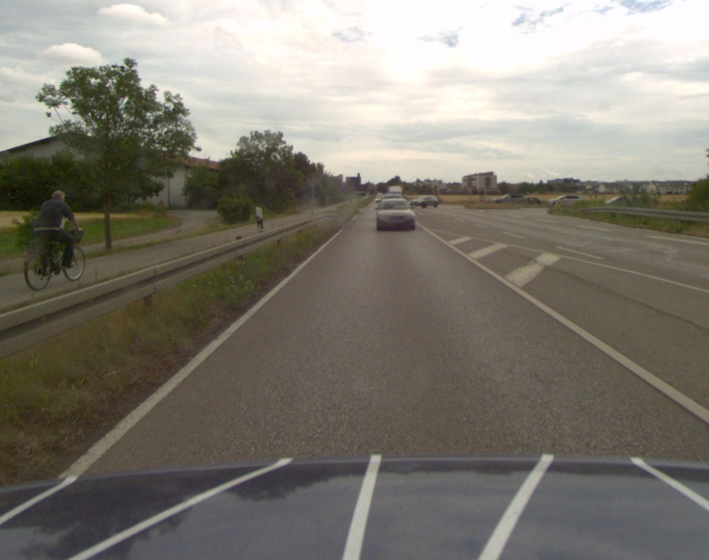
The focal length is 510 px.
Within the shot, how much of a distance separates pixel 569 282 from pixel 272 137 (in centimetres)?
4511

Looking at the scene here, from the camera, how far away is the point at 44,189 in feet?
173

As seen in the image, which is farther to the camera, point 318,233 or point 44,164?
point 44,164

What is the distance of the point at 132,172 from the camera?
16.8 metres

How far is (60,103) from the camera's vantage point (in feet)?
53.2

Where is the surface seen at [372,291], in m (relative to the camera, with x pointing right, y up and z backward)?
(0.34, -0.17, -8.92)

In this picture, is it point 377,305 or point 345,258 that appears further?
point 345,258

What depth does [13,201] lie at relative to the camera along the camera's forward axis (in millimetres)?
54798

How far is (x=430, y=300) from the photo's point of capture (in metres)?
8.10

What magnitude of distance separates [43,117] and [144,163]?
3433mm

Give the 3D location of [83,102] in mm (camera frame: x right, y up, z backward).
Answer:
(-8589, 5654, -15885)

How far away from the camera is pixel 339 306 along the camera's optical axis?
795 centimetres

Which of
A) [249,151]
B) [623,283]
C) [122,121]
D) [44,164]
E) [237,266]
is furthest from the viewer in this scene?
[44,164]

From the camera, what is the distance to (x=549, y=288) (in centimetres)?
858

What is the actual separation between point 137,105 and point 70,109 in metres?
2.35

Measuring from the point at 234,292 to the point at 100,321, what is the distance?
11.4 ft

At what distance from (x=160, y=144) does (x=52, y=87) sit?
3.75 meters

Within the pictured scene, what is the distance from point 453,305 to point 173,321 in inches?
153

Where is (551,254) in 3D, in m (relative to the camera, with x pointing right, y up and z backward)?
(5.18, 0.68, -13.09)

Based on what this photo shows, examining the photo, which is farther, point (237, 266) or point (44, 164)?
point (44, 164)

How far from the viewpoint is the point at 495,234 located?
19.8 meters

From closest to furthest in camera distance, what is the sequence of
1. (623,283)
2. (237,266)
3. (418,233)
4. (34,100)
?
1. (623,283)
2. (237,266)
3. (34,100)
4. (418,233)

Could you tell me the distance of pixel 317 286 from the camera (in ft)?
31.7
